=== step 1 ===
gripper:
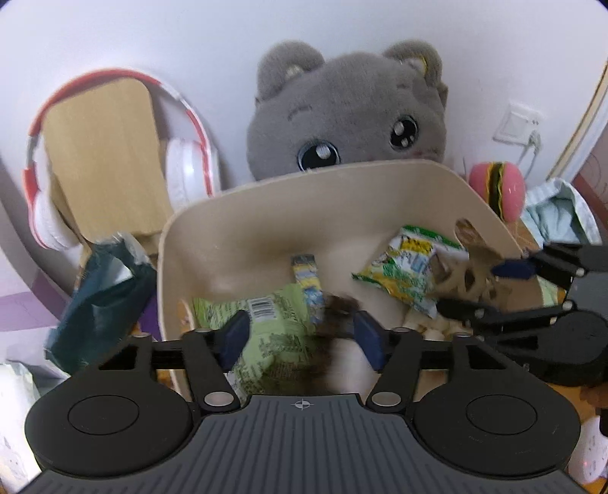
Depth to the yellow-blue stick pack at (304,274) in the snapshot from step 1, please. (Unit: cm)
28.8 cm
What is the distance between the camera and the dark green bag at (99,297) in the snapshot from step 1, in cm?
21.9 cm
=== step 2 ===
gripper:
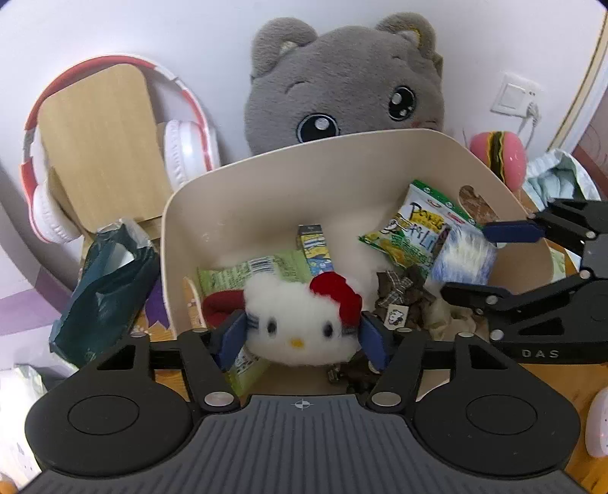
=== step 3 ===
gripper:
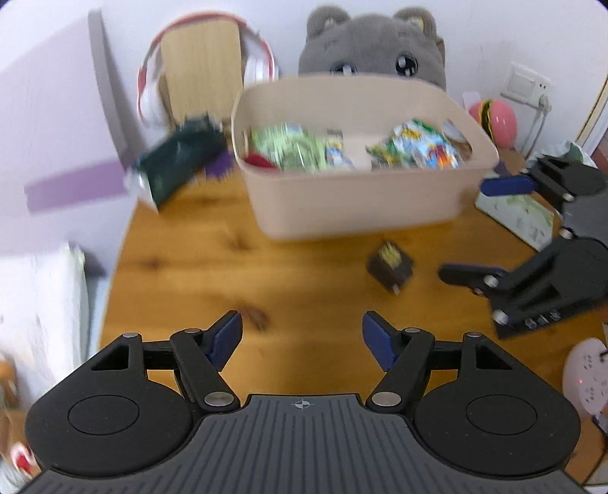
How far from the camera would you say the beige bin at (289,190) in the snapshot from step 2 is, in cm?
26.3 cm
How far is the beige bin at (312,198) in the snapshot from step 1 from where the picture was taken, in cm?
26.4 cm
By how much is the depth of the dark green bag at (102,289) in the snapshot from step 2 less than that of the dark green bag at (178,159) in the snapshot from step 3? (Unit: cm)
14.8 cm
